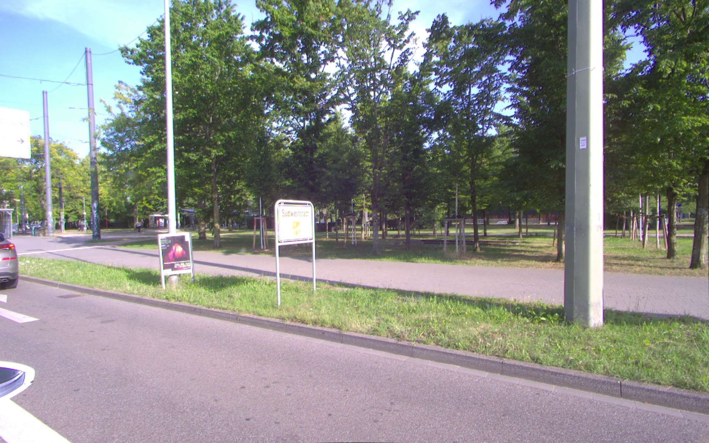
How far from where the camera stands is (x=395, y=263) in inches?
415

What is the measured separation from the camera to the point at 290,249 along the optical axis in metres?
16.8

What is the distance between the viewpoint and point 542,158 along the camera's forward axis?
998 cm

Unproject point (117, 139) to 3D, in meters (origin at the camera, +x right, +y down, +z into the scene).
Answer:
(-13.94, -5.01, 21.31)

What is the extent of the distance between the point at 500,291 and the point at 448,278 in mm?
1551

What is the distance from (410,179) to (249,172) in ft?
26.6

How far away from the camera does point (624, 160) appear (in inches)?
338

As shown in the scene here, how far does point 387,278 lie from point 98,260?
1157 centimetres

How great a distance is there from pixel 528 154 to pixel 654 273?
13.1 feet

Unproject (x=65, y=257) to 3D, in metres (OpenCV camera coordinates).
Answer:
(-12.13, 1.17, 15.20)

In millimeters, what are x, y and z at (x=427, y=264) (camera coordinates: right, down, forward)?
(2063, 981, 10315)

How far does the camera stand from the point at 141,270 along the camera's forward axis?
10.3 m

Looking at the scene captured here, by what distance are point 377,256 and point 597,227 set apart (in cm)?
824

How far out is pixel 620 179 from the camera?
831cm

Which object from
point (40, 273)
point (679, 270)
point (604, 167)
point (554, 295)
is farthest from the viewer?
point (40, 273)

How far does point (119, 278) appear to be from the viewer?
9262mm

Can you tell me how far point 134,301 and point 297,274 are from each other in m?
3.61

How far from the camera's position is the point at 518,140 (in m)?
10.8

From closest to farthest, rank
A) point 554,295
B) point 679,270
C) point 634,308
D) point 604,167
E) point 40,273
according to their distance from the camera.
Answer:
point 604,167 < point 634,308 < point 554,295 < point 679,270 < point 40,273

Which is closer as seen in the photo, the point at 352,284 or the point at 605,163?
the point at 605,163

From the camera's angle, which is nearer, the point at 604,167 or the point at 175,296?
the point at 604,167

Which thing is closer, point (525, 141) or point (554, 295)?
point (554, 295)

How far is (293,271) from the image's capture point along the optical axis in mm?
9646
